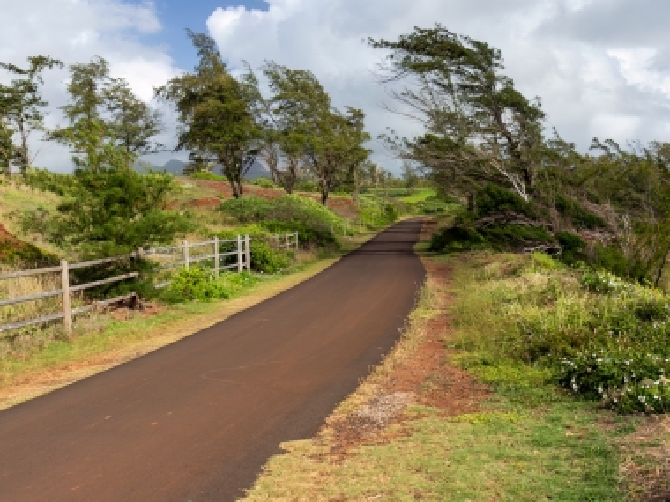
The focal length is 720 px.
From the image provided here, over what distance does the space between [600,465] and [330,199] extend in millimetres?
60184

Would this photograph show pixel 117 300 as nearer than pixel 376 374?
No

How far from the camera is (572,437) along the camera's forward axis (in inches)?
266

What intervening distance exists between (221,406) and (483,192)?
72.2 feet

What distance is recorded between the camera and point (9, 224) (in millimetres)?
26244

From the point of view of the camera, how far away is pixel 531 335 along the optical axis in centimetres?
1035

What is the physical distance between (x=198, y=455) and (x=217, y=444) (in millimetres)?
327

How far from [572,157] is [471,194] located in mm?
4669

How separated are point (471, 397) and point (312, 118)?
1631 inches

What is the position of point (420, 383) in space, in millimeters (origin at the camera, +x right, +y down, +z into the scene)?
(1151, 1731, 9430)

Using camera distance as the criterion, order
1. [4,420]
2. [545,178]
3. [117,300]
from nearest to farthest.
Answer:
1. [4,420]
2. [117,300]
3. [545,178]

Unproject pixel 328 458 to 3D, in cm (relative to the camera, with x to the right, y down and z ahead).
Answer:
(-3, 190, 668)

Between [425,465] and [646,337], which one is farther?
[646,337]

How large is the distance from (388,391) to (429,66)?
23.0 m

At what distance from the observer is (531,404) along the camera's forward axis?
8.09m

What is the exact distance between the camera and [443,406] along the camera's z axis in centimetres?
833

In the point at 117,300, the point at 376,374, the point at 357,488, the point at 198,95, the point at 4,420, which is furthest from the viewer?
the point at 198,95

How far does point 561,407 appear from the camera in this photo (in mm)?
7803

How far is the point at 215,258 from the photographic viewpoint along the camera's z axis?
21357 millimetres

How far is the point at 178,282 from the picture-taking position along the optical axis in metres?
17.9

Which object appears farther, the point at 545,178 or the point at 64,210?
the point at 545,178

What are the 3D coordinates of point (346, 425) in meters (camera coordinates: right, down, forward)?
(0.15, 1.85, 7.71)

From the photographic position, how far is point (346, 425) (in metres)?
7.71
